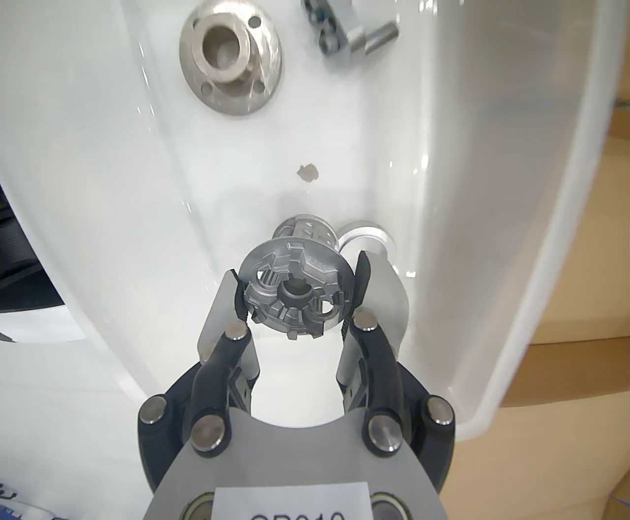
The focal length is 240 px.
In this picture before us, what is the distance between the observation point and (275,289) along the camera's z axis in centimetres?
10.8

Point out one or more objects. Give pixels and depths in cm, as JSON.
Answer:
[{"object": "gear hub", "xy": [295, 295], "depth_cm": 10.9}]

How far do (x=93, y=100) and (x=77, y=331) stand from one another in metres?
0.712

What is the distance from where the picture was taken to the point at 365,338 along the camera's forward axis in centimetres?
8.2

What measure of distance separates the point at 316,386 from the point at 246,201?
0.721 feet

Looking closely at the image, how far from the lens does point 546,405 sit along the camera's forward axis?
0.623 ft

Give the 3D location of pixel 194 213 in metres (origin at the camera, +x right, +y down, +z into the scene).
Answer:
(-0.087, -0.035, 0.175)

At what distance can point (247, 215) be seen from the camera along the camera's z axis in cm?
17.6

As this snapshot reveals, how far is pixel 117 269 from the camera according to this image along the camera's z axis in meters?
0.196

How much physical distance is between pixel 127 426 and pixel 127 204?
4.870 ft

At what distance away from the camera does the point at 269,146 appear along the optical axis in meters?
0.154

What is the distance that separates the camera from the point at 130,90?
0.447 feet

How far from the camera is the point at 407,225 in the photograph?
6.99 inches

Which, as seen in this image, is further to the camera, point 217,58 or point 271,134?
point 271,134

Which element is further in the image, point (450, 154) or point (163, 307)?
point (163, 307)

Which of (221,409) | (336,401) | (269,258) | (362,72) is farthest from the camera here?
(336,401)

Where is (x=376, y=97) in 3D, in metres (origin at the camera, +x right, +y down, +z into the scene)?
(0.041, -0.101, 0.140)

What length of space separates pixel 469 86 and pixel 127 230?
253 millimetres
